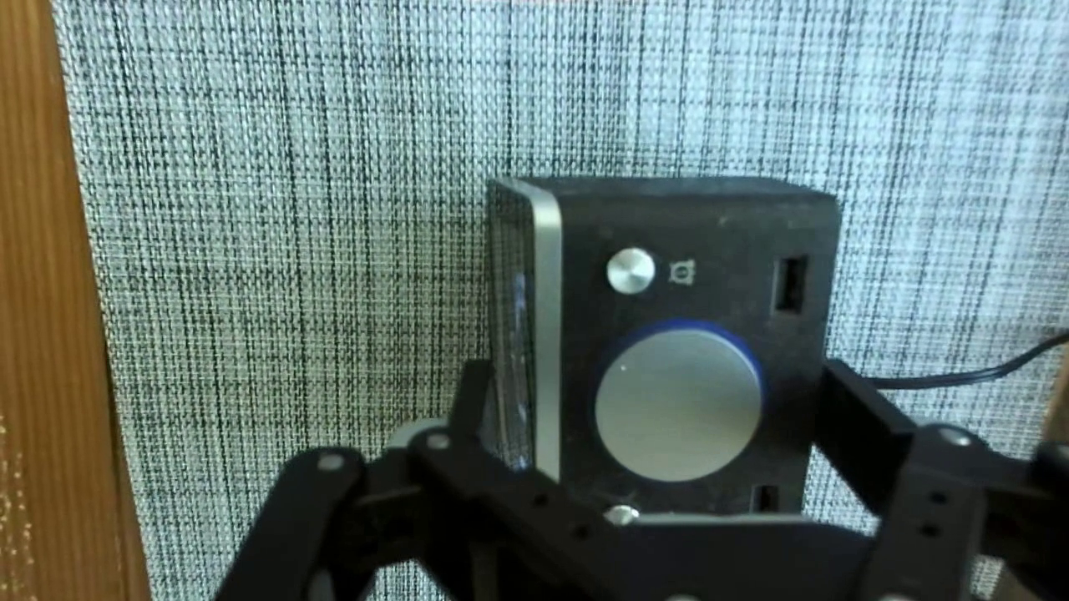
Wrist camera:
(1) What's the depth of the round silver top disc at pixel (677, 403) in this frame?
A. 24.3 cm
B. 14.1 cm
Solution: B. 14.1 cm
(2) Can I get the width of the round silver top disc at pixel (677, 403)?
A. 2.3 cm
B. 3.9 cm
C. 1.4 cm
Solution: B. 3.9 cm
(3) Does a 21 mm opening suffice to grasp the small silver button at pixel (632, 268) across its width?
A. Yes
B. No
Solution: A. Yes
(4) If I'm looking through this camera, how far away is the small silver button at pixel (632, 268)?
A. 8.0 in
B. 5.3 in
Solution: B. 5.3 in
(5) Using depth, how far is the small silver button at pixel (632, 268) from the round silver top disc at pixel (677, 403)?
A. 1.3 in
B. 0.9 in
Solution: A. 1.3 in
